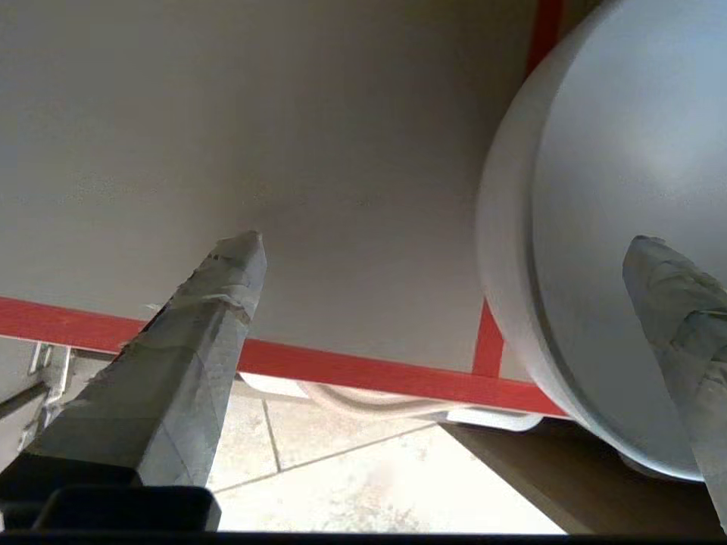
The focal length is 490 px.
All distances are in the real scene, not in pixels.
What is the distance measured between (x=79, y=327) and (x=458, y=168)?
11.1 cm

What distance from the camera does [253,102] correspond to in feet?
0.439

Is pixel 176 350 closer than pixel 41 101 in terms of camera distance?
Yes

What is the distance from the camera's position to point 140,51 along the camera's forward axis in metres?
0.127

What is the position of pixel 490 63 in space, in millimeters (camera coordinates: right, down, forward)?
(39, -64, 148)

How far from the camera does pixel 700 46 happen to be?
0.378 ft

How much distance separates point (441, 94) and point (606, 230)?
0.067 metres

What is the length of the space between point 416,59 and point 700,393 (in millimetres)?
113

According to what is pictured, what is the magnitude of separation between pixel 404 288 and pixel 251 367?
0.160 feet

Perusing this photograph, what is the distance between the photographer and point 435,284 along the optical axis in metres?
0.148

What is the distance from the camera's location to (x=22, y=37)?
0.122 metres

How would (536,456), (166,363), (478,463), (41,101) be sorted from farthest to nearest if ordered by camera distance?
(478,463)
(536,456)
(41,101)
(166,363)

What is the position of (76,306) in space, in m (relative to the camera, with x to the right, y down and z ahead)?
(-0.071, 0.008, 0.128)

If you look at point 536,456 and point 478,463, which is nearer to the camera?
point 536,456

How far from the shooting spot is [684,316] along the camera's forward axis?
8.8 cm

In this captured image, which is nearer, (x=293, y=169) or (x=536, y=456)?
(x=293, y=169)

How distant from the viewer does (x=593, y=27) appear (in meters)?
0.092

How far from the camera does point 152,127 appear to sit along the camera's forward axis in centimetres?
12.9

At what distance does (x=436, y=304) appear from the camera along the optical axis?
149 millimetres

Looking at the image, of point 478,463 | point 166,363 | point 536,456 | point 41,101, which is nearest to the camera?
point 166,363

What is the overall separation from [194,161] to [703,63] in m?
0.133

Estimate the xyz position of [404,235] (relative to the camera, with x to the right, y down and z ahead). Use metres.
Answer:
(0.012, -0.011, 0.145)

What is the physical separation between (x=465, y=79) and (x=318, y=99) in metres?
0.045
